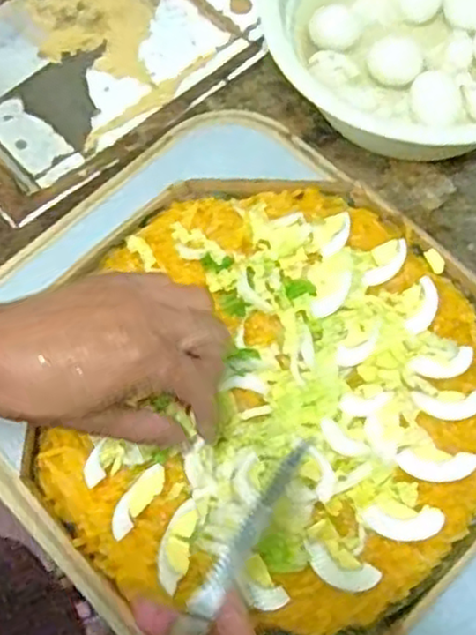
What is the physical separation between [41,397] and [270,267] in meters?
0.192

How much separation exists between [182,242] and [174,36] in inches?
15.00

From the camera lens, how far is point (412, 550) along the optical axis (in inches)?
16.44

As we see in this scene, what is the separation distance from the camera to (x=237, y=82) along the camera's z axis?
0.616m

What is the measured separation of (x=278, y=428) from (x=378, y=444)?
0.205ft

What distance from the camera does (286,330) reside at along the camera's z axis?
465mm

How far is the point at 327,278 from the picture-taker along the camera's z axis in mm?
475

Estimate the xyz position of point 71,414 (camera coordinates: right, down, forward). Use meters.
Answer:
(-0.082, 0.047, 0.351)

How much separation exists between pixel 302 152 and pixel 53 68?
1.103 ft

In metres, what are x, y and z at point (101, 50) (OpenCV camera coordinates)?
(-0.148, -0.291, 0.768)

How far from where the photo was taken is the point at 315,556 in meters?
0.405

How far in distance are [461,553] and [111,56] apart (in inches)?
24.02

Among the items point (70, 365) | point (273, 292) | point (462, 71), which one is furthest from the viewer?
point (462, 71)

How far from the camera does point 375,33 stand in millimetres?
574

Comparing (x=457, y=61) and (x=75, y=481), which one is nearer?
(x=75, y=481)

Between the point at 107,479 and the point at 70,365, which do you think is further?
the point at 107,479

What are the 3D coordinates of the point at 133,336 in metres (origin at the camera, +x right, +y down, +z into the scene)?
(-0.051, 0.009, 0.351)

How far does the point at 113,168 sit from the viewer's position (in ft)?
1.916

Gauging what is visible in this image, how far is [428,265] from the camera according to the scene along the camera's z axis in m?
0.485

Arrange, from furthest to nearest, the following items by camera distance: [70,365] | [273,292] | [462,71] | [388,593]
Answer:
[462,71] → [273,292] → [388,593] → [70,365]

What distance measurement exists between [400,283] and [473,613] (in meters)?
0.212

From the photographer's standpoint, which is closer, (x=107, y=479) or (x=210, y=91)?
(x=107, y=479)

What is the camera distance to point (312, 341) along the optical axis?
463 mm
